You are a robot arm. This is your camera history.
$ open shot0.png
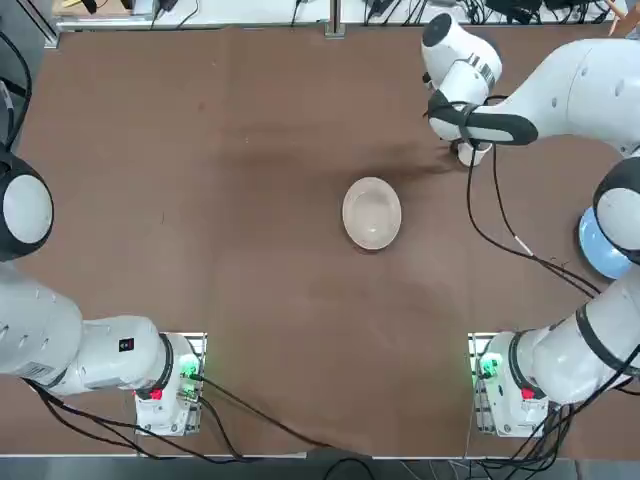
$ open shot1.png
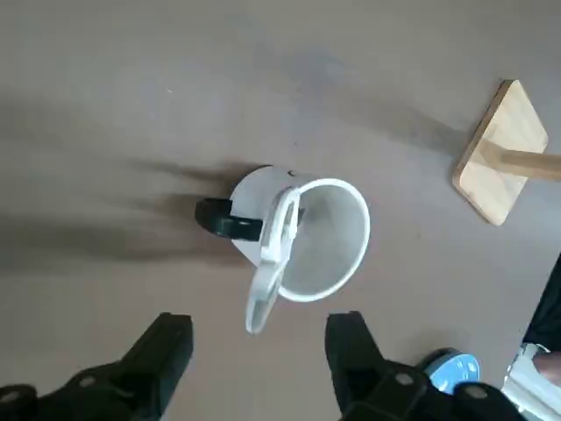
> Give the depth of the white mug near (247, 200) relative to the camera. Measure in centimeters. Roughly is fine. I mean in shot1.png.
27 cm
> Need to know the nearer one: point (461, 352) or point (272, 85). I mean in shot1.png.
point (272, 85)
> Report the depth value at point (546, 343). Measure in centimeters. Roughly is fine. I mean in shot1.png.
120 cm
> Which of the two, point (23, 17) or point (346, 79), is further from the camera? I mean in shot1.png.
point (346, 79)
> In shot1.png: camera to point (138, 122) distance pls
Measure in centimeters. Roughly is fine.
24 cm
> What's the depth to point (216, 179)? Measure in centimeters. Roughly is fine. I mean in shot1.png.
29 cm
